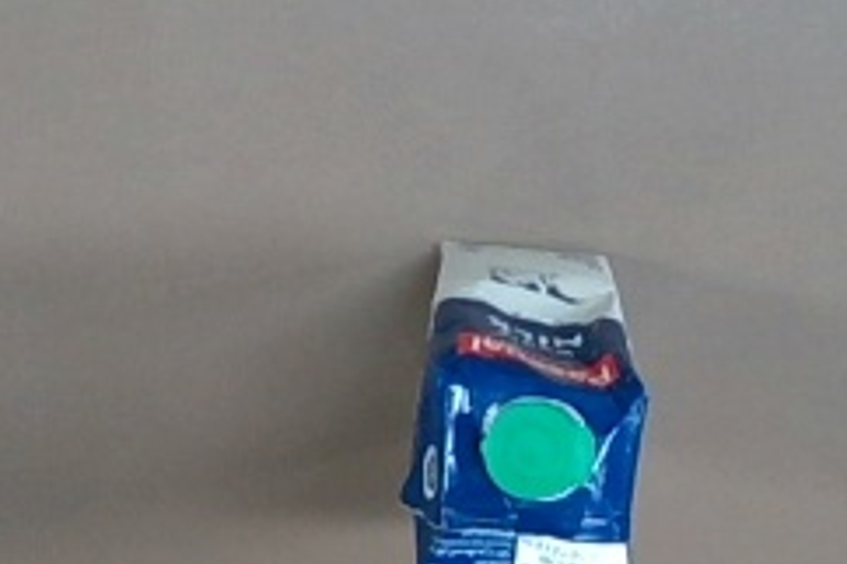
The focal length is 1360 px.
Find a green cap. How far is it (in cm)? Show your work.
Location: (537, 443)
Edge pixels: (481, 448), (596, 448)
Span in pixels = 596 - 481 = 115 px
Physical span ~ 3.6 cm
Depth = focal length * physical span / span in pixels = 1360 * 3.6 / 115 = 42.6 cm
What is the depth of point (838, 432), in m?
0.63
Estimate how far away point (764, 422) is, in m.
0.63
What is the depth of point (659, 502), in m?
0.64
